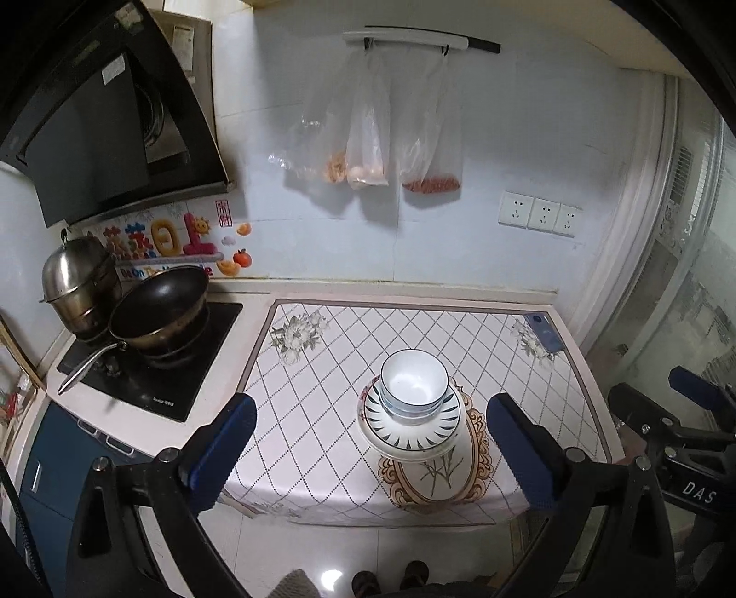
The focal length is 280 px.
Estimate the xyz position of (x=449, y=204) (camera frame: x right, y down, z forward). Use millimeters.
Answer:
(198, -263, 647)

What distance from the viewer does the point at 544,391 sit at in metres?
0.559

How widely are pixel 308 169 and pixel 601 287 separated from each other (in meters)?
0.831

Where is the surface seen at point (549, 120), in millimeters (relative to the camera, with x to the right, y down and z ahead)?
(437, -461, 463)

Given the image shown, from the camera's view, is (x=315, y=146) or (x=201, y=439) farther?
(x=315, y=146)

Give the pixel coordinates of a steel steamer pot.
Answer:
[78,285]

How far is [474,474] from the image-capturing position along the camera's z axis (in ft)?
1.404

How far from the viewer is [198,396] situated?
0.540 meters

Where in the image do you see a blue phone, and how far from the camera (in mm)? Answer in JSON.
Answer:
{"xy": [545, 332], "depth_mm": 708}

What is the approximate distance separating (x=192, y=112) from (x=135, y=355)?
0.653 metres

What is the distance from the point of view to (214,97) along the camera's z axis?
0.457m

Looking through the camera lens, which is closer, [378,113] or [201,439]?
[201,439]

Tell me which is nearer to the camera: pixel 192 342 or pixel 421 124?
pixel 421 124

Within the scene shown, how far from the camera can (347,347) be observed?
26.60 inches

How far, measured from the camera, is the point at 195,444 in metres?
0.073

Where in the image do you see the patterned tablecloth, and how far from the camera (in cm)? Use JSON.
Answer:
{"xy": [322, 368], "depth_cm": 62.3}

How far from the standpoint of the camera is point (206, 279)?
0.631 meters

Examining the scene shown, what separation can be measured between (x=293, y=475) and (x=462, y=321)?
57.2 cm

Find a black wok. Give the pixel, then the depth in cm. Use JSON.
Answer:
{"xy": [159, 313], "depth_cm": 66.3}

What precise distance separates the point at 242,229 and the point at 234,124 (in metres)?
0.299

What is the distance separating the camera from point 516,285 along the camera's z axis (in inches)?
31.20
